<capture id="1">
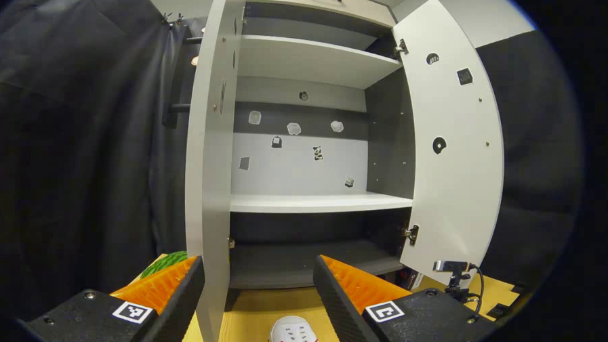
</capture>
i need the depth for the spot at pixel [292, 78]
67.7 cm.

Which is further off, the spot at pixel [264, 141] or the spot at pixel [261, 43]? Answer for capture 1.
The spot at pixel [264, 141].

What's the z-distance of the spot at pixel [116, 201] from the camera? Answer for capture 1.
52.9 cm.

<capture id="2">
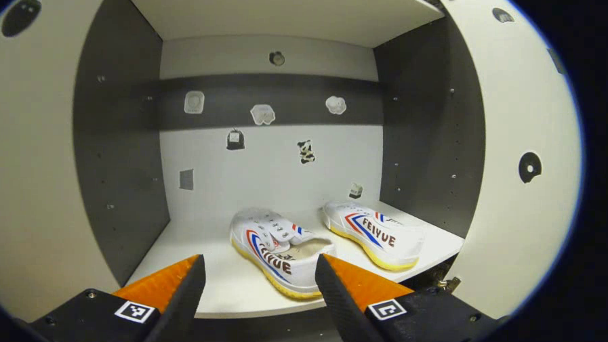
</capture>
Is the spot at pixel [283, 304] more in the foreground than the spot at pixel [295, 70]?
Yes.

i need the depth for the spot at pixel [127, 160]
20.3 cm.

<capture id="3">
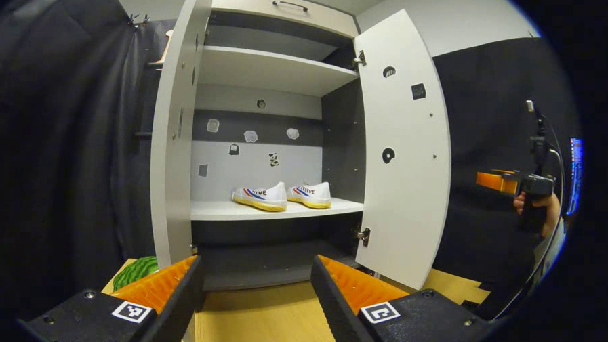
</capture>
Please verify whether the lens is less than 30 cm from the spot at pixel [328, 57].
No.

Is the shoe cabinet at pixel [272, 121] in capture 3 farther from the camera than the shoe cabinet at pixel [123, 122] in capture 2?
Yes.

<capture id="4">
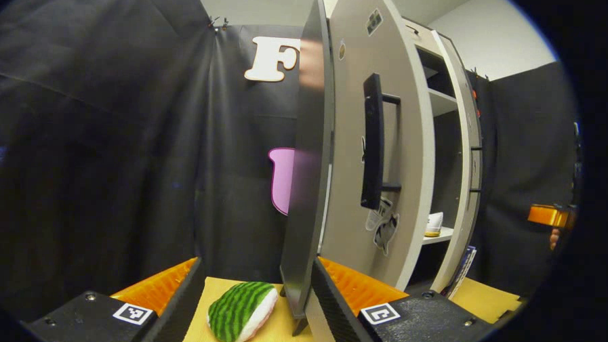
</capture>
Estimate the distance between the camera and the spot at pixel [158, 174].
56.8 cm.

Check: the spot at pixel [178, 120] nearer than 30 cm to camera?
No.

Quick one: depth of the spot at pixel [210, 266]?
75.9 cm.

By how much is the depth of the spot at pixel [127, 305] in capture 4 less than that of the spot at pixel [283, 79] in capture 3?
59.7 cm.

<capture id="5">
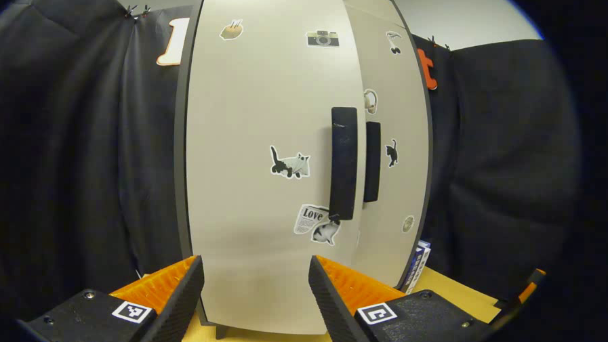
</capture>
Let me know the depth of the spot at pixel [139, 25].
54.5 cm.

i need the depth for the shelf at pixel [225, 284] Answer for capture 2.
19.8 cm.

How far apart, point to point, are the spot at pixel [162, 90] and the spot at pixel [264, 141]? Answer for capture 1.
56.8 cm.

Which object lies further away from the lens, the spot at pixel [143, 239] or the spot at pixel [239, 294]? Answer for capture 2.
The spot at pixel [143, 239].

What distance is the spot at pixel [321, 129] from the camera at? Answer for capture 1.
71.1 cm.

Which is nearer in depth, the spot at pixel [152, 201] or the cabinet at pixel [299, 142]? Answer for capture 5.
The cabinet at pixel [299, 142].

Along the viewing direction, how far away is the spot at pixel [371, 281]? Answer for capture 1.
11.1 cm.

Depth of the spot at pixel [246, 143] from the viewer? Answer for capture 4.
80.7 cm.

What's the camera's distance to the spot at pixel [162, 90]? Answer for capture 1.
73.7 cm.

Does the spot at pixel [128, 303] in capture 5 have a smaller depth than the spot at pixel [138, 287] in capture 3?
Yes.

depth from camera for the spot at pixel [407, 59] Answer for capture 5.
49.5 cm.

